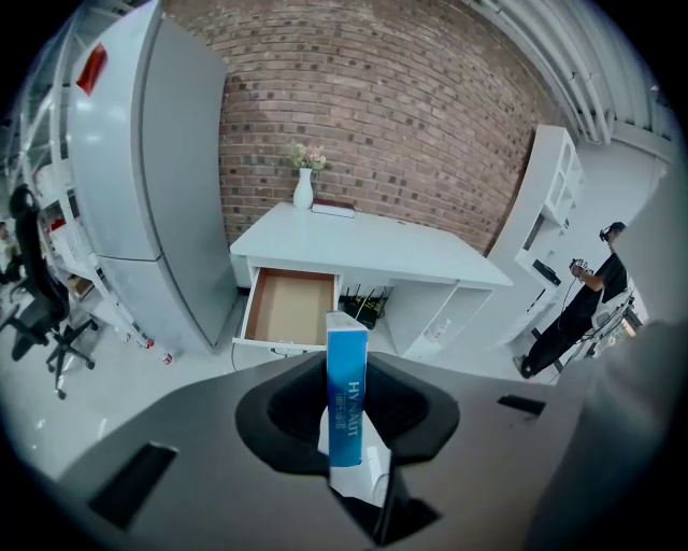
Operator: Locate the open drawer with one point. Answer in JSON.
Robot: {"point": [287, 308]}
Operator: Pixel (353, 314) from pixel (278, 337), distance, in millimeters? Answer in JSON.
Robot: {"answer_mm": 824}
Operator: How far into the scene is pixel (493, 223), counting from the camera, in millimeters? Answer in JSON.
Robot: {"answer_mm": 1229}
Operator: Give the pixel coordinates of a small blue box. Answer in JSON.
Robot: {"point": [347, 377]}
